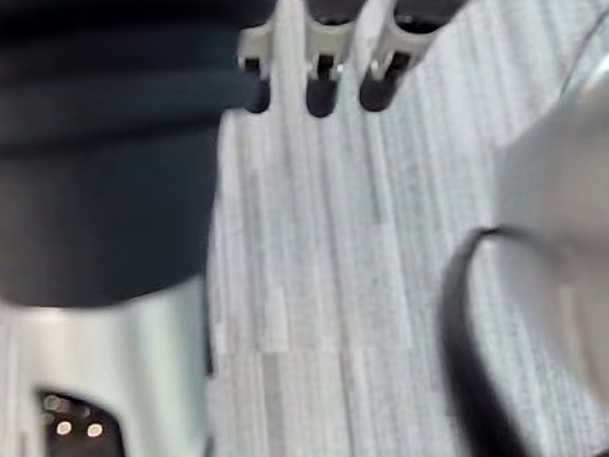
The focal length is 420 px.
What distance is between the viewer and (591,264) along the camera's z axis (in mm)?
162

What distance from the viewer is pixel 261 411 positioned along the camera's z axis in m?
0.650

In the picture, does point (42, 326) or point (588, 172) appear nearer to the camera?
point (42, 326)

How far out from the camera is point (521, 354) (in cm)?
53.9

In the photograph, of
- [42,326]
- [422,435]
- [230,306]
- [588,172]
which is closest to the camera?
[42,326]

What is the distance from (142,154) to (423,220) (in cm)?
58.4

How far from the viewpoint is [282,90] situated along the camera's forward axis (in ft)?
2.434

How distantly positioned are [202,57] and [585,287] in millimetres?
167

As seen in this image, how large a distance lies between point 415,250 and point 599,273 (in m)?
0.449

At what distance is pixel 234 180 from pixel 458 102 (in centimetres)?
37.9

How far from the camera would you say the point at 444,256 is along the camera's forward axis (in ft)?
1.923

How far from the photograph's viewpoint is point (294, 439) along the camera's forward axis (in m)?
0.623

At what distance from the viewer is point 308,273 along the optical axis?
2.157 feet

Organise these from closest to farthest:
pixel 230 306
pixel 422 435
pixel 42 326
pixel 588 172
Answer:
pixel 42 326 → pixel 588 172 → pixel 422 435 → pixel 230 306

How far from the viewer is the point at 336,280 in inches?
25.12

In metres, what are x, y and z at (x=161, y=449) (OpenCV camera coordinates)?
(-0.021, 0.033, 0.062)

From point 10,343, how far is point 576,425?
1.024 m

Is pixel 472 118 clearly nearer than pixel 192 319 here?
No

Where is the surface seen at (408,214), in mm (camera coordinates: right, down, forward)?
(145, -21, 615)

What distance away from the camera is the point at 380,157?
0.646 metres

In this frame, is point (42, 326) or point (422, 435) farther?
point (422, 435)

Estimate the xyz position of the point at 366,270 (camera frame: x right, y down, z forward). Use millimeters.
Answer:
(87, 60, 623)

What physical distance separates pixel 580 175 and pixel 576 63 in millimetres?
500
